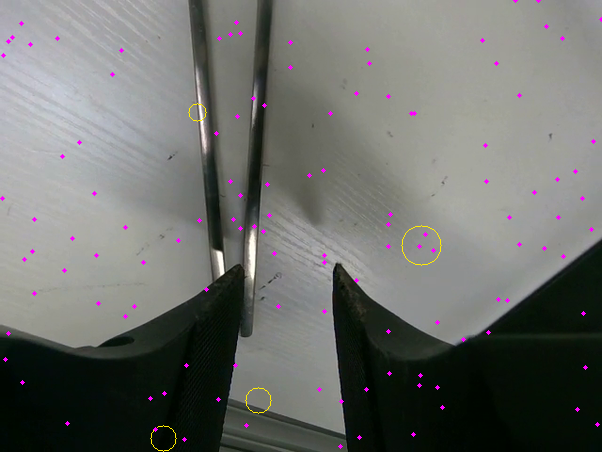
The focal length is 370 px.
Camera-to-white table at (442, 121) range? about 0.145 m
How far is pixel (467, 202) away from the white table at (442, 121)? about 0.043 m
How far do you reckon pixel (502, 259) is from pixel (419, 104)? about 0.099 m
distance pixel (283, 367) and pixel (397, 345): about 0.149 m
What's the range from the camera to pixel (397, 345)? about 0.072 m
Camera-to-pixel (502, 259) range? about 0.190 m
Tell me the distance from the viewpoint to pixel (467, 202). about 0.168 m
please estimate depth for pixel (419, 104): about 0.140 m
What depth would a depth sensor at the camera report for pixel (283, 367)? about 0.207 m
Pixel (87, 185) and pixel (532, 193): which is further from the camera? pixel (532, 193)
